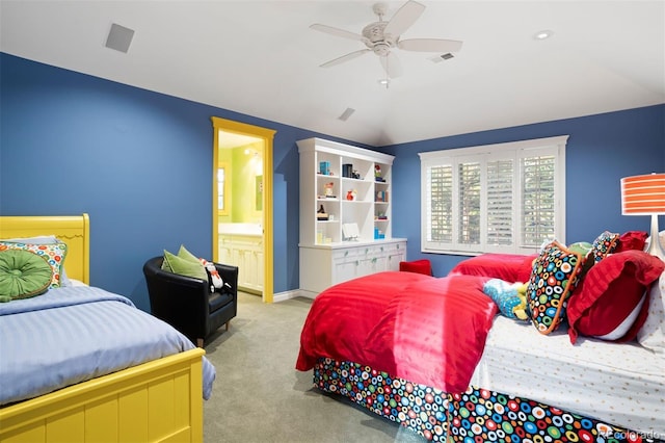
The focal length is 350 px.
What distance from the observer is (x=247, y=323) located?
3.93 m

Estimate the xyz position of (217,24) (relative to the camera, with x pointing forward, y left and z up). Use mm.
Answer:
(3166, 1032, 1769)

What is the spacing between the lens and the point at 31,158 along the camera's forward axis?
2953mm

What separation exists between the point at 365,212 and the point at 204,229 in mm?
2813

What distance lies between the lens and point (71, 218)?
10.2 feet

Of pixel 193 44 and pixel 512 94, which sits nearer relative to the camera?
pixel 193 44

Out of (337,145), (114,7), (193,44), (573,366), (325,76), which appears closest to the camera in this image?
(573,366)

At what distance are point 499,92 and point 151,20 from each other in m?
4.08

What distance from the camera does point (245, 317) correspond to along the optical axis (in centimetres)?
416

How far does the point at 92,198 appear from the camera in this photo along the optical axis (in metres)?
3.29

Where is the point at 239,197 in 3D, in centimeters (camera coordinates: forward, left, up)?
(677, 179, 47)

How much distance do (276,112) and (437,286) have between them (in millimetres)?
3460

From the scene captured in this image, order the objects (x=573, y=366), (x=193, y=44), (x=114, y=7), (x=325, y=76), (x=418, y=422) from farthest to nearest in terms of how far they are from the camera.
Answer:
(x=325, y=76)
(x=193, y=44)
(x=114, y=7)
(x=418, y=422)
(x=573, y=366)

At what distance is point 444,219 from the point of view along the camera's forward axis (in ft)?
19.0

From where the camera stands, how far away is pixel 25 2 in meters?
2.57

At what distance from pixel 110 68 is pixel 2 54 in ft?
2.43

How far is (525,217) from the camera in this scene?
5.04m

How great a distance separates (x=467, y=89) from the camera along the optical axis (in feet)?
15.6

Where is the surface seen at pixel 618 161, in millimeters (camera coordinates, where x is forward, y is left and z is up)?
(4434, -3602, 752)

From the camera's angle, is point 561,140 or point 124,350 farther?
point 561,140

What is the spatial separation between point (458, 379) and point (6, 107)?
381cm

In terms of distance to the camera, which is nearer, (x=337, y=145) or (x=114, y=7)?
(x=114, y=7)

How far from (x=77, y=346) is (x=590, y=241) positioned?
216 inches
